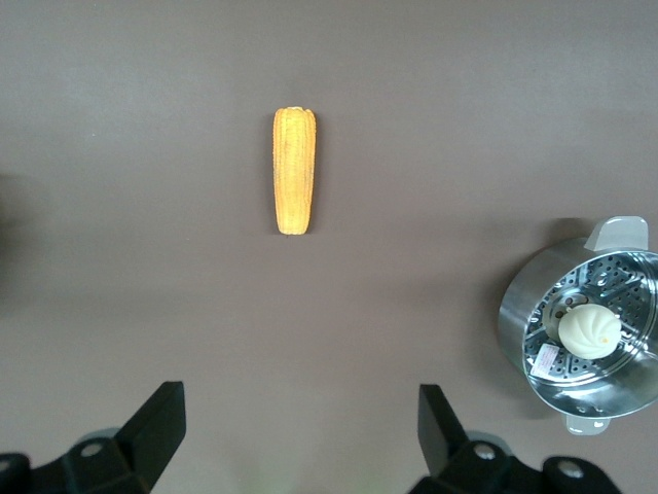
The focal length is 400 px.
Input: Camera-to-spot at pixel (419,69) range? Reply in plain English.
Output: It's about 49.2 centimetres away.
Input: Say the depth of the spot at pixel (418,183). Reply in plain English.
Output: Roughly 52.9 centimetres.
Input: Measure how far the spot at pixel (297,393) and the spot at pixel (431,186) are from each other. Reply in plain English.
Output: Estimated: 36.3 centimetres.
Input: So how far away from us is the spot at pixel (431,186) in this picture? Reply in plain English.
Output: Close to 53.1 centimetres.
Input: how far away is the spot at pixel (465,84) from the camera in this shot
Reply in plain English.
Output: 49.9 centimetres.
